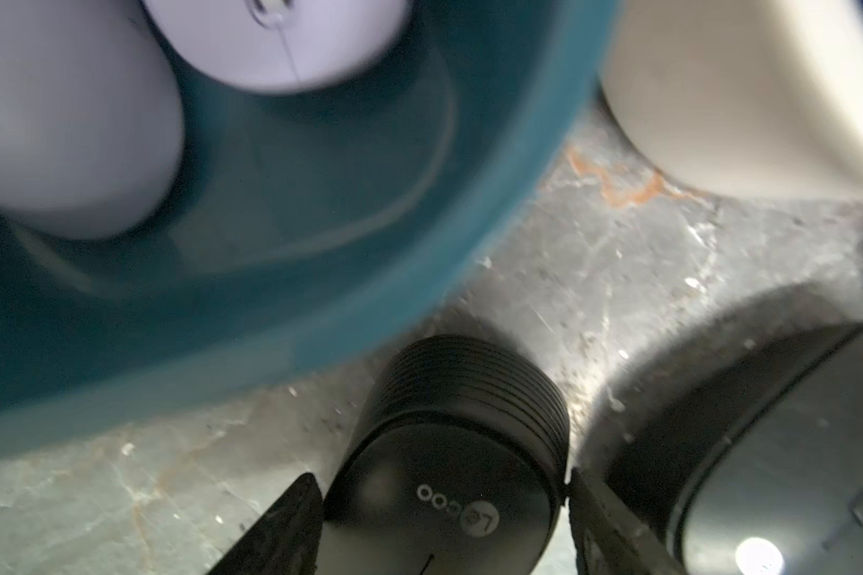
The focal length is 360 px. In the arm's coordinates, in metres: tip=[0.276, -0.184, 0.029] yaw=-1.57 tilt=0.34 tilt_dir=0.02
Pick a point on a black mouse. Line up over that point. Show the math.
Black mouse: at (446, 505)
Going straight down, the gripper lands at: (447, 499)
Offset right in the image ≈ -0.001 m
Offset up in the image ≈ 0.005 m
Image right, in the arm's axes = (cos(yaw), sin(yaw)) = (cos(-1.57), sin(-1.57)) = (0.001, -1.000)
Image up, in the arm's axes = (-sin(yaw), cos(yaw)) = (1.000, 0.001)
Move = offset right * image right + offset up * image up = -0.001 * (0.001, -1.000) + 0.005 * (1.000, 0.001) = (0.005, 0.001) m
New position = tip + move = (0.276, -0.184) + (0.005, 0.001) = (0.281, -0.183) m
Length of the move = sqrt(0.005^2 + 0.001^2) = 0.005 m
Lined up before the move (within 0.02 m)? 0.005 < 0.02, so yes
